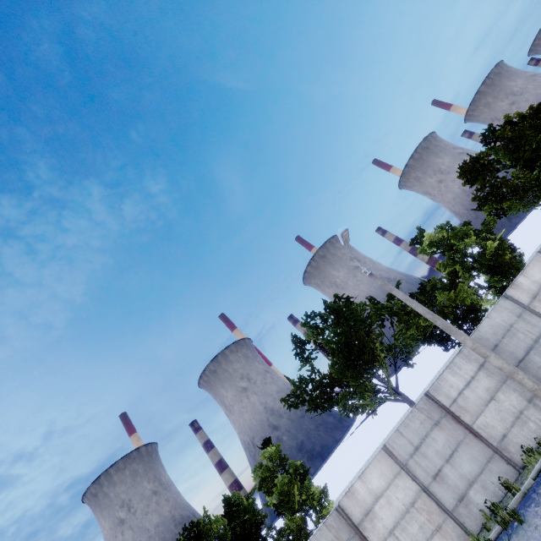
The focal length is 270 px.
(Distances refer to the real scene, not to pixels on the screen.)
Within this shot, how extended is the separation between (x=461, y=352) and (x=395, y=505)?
6.67m

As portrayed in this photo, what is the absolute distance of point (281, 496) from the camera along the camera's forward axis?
579 inches

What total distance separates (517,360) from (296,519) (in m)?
13.7

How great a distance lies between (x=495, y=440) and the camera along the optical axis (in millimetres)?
10406

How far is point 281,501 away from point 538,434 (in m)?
12.4

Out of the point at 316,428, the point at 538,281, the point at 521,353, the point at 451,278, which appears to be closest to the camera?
the point at 521,353

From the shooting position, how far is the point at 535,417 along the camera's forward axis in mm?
10406

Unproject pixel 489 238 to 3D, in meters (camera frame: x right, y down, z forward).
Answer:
(12.61, -1.82, 15.55)

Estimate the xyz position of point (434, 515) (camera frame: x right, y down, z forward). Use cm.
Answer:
(604, 903, 998)

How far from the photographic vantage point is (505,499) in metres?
9.66

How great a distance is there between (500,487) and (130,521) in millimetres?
106070

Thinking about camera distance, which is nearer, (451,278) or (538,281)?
(538,281)

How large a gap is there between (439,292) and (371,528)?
12.2m

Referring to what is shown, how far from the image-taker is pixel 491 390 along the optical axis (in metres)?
11.0

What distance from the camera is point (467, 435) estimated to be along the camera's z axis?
1068cm

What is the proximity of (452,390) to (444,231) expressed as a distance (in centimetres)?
916

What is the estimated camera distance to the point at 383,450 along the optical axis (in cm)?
1112

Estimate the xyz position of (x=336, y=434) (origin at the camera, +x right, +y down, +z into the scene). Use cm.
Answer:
(1773, 4448, 7319)

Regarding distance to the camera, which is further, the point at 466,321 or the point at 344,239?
the point at 466,321

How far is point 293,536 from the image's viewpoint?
14.0 metres

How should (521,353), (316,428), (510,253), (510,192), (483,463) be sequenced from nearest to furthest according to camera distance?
(483,463)
(521,353)
(510,253)
(510,192)
(316,428)

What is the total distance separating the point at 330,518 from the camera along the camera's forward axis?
10547mm
